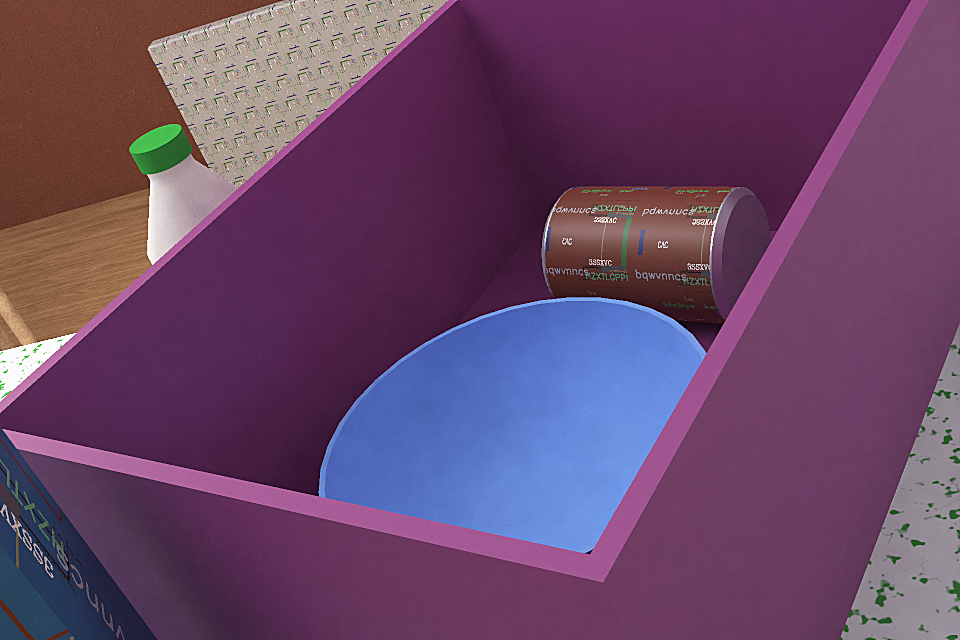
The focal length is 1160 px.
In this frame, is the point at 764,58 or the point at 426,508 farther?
the point at 764,58

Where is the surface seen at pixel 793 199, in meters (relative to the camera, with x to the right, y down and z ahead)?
(0.183, -0.070, 0.680)

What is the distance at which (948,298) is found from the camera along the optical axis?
0.57 metres

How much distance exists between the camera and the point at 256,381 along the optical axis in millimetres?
596

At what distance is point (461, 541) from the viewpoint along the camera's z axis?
33.0cm

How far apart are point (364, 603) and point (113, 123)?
3226 millimetres

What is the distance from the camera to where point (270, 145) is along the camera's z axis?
8.910 ft

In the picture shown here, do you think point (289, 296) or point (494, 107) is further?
point (494, 107)

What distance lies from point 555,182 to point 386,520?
1.482ft

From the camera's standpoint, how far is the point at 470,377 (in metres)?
0.62

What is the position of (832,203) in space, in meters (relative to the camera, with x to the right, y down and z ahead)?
(0.128, -0.042, 0.423)

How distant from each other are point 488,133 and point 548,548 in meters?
0.47

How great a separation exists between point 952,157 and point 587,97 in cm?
22.9

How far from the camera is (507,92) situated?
0.74m

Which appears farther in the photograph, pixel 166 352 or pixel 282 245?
pixel 282 245

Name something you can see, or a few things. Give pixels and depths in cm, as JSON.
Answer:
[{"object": "bowl", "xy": [517, 420], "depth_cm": 61.6}]

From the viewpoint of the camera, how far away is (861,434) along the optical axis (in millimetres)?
469

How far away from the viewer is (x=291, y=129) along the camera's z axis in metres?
2.69
